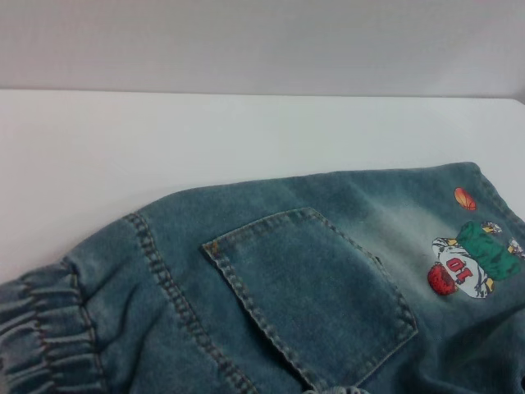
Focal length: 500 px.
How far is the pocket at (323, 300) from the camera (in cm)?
31.9
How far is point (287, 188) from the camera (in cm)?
38.3
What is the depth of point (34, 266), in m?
0.26
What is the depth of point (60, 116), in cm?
33.4
